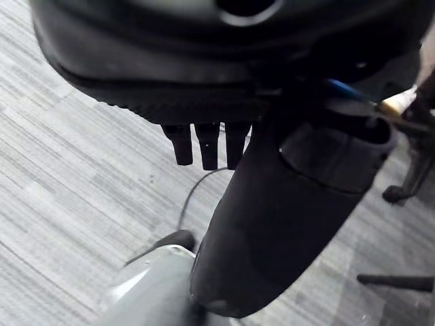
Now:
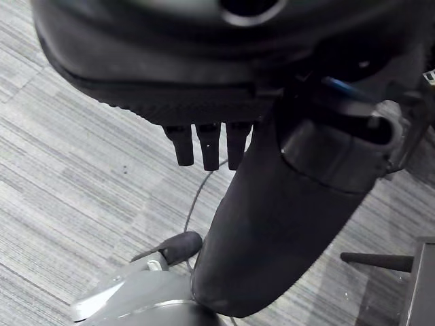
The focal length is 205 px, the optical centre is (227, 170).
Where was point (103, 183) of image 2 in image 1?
[131, 190]
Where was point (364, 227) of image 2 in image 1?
[378, 251]
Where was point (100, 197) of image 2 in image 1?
[127, 204]
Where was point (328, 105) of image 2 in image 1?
on the gripper
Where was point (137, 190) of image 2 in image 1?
[162, 199]
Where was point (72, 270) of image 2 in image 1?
[95, 273]
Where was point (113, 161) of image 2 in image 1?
[141, 170]
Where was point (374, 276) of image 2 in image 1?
[390, 300]
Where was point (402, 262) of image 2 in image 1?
[420, 282]
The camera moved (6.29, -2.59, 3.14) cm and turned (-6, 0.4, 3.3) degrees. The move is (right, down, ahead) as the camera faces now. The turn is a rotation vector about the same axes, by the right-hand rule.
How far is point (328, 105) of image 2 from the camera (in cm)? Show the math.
Match in image 1: it moves with the camera, so can't triangulate
Depth ≈ 5.0 cm
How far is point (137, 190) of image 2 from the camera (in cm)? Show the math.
Match in image 1: (162, 199)
Lens distortion: small
With the camera's turn undone = (162, 199) rotated by (6, -0.4, -3.3) degrees = (162, 181)
Parallax in x = 162 - 137 = 25 px
Pixels from centre = 162 - 227 = -65 px
Depth = (focal length × move right - pixels from centre × move ahead) / parallax = (205 × 6.29 - (-65) × 3.14) / 25 = (1289.45 - (-204.1)) / 25 = 1493.55 / 25 = 59.7 cm
